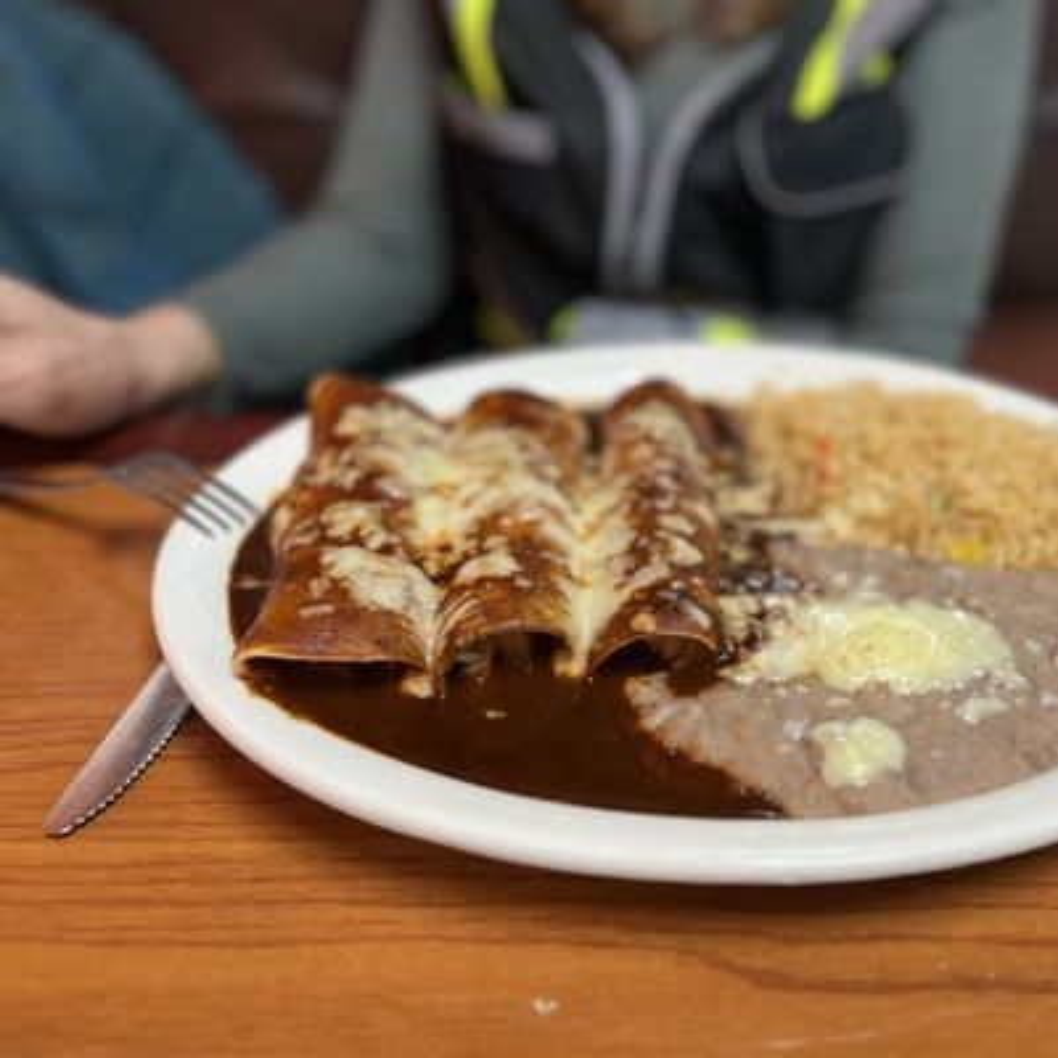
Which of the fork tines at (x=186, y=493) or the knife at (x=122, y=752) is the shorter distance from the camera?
knife
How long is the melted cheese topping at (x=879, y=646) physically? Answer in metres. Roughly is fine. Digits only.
0.08
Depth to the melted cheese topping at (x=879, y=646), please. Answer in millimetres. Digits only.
551
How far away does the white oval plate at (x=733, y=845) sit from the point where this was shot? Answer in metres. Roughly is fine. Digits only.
0.48
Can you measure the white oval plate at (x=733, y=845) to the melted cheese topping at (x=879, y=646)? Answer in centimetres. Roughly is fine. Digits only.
9
